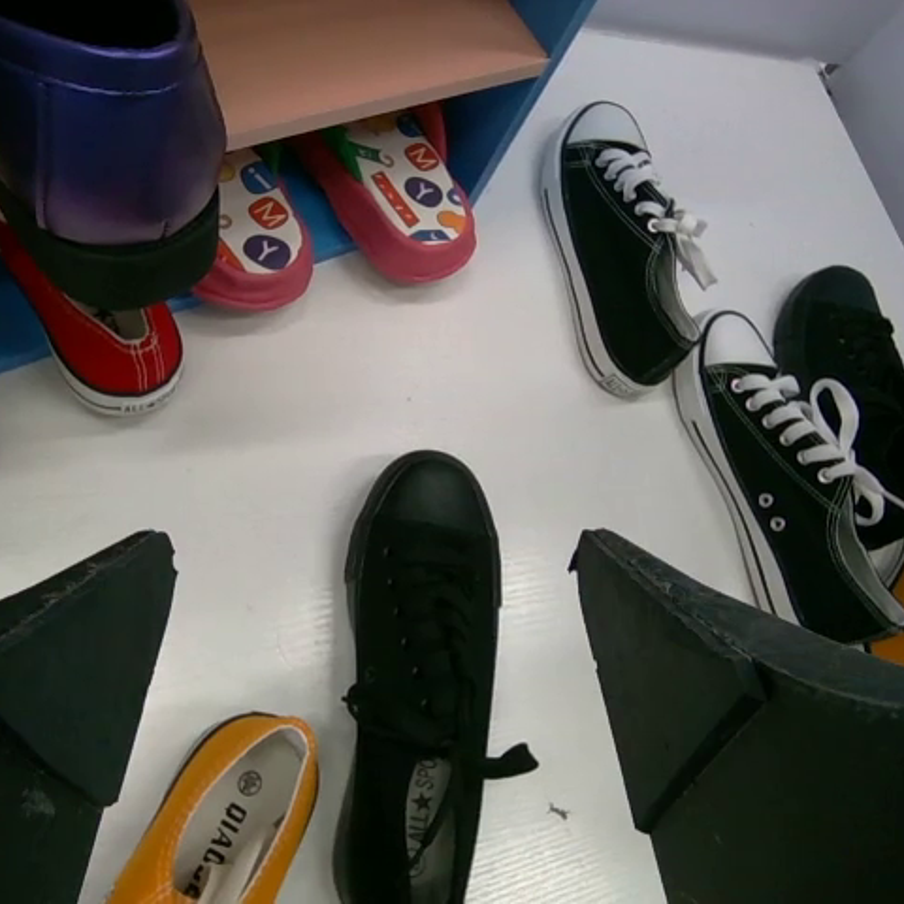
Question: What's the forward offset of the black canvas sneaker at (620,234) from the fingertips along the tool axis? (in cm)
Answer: around 37.1 cm

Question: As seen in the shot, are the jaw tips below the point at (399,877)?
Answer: no

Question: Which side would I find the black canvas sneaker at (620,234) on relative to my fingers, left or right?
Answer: right

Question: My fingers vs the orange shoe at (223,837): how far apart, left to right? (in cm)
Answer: 7.7 cm to the left

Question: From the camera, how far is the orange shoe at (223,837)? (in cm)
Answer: around 33.7 cm

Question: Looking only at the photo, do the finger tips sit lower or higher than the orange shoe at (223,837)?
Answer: higher

